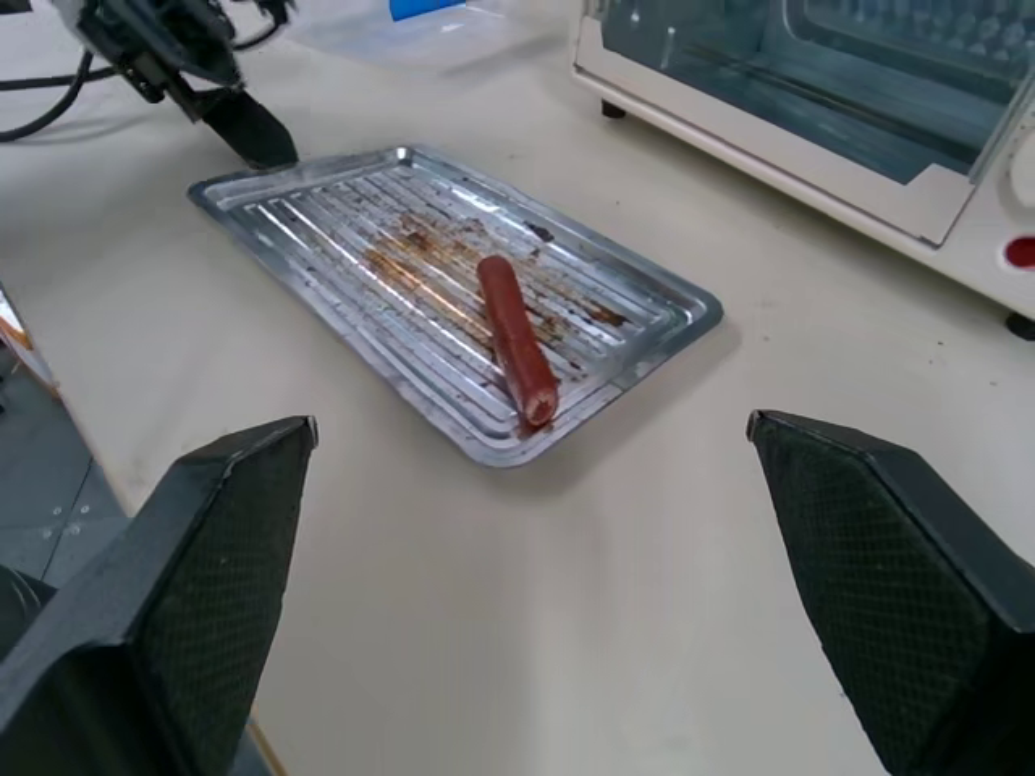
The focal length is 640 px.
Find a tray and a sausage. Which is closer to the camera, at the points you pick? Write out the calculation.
Tray: pixel (375, 238), depth ≈ 32.1 cm
Sausage: pixel (526, 367), depth ≈ 22.7 cm
Compare the depths: 22.7 < 32.1
Closer: sausage
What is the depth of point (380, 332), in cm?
26.8
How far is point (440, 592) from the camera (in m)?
0.196
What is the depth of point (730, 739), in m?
0.163
